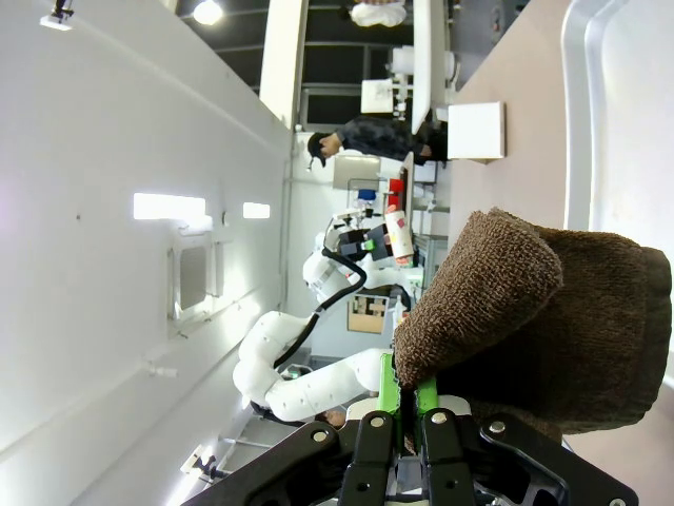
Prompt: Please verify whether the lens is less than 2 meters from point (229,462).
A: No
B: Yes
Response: A

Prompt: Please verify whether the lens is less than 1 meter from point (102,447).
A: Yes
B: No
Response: B

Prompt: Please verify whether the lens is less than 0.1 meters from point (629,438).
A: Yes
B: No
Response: B

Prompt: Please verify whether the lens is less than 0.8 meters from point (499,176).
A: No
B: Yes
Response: B

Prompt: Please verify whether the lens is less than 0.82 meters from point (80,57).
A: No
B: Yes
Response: A

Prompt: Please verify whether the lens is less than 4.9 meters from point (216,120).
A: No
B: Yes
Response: B

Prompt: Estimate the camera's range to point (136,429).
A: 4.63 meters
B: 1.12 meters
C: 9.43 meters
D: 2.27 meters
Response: D

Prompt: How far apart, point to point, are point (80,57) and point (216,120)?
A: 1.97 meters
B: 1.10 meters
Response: A

